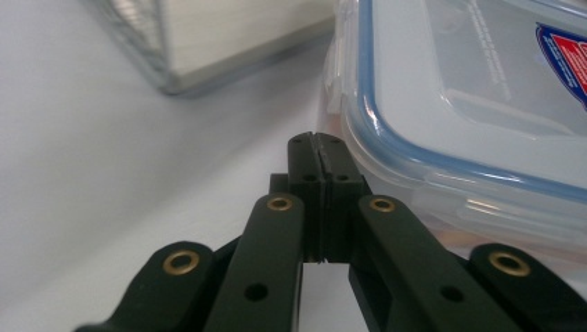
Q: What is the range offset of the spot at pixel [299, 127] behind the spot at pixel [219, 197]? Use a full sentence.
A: From the viewpoint, the spot at pixel [299, 127] is farther than the spot at pixel [219, 197] by approximately 3.0 centimeters.
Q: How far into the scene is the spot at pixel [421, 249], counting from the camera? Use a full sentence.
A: The distance between the lens and the spot at pixel [421, 249] is 6.2 centimeters.
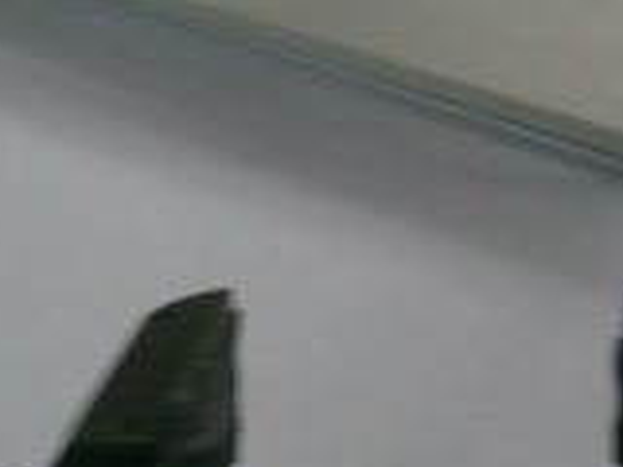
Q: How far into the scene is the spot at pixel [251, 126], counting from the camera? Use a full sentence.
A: The distance between the lens and the spot at pixel [251, 126] is 29.6 centimeters.
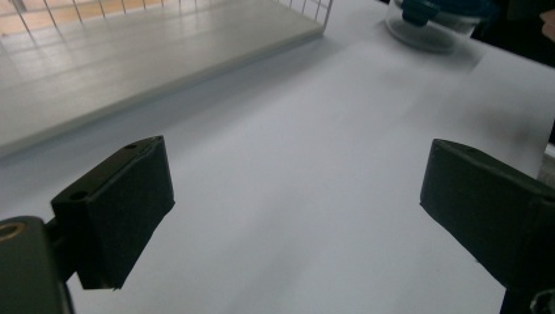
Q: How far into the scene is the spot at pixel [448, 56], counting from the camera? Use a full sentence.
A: The distance between the lens and the spot at pixel [448, 56] is 42.9 centimeters.
